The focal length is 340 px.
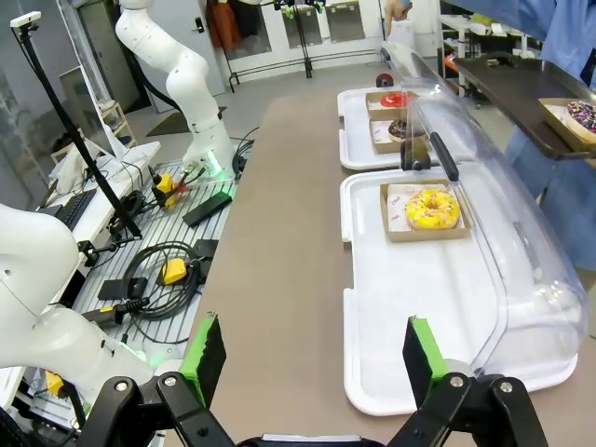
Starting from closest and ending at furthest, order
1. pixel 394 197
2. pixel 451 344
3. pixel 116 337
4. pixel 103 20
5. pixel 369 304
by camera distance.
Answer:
pixel 451 344 < pixel 369 304 < pixel 394 197 < pixel 116 337 < pixel 103 20

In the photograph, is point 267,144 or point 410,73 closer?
point 410,73

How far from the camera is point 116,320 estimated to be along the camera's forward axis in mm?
691

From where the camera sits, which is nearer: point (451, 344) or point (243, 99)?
point (451, 344)

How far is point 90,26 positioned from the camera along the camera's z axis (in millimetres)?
3372

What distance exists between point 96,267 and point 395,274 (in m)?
0.866

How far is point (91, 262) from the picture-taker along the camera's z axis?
34.74 inches

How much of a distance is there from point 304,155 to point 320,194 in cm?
16.6

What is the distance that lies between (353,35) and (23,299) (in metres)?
4.493

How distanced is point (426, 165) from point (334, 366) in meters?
0.420

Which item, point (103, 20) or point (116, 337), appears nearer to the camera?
point (116, 337)

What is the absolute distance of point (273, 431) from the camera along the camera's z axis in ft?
1.188

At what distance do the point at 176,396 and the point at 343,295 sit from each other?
421 millimetres

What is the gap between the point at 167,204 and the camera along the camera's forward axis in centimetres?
103.7

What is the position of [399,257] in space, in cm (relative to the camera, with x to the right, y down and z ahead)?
(15.9, 4.0, 51.3)

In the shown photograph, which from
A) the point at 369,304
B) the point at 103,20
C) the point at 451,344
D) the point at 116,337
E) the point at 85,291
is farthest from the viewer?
the point at 103,20

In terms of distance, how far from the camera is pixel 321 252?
1.851 ft

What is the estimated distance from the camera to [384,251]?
527 mm

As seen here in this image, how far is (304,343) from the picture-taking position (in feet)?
1.468

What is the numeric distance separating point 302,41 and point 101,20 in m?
2.949

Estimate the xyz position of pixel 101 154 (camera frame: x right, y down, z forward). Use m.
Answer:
(-0.857, -0.338, 1.270)

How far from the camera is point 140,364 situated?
0.564 m

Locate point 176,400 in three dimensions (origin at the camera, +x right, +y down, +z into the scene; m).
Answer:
(-0.035, 0.049, 0.084)
